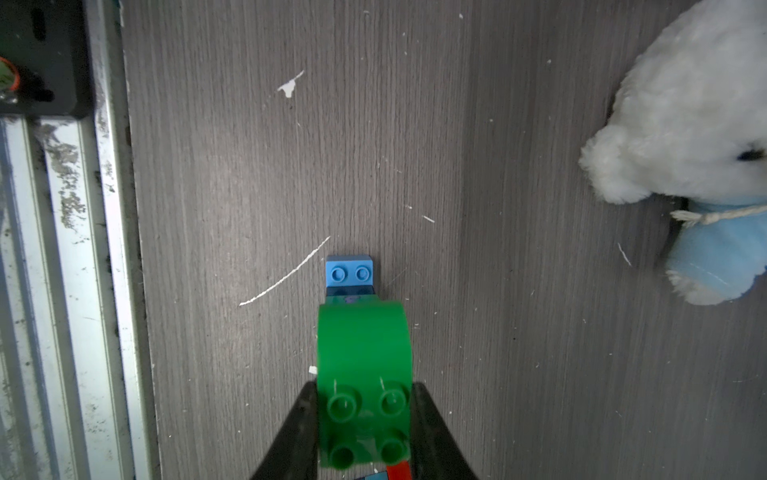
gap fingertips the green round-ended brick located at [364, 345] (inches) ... 0.8
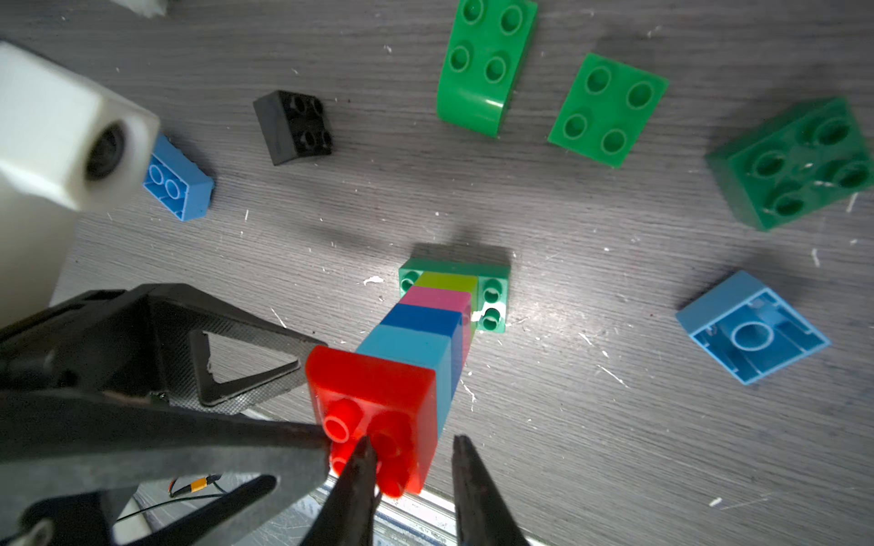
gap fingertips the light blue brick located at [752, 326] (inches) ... 6.0
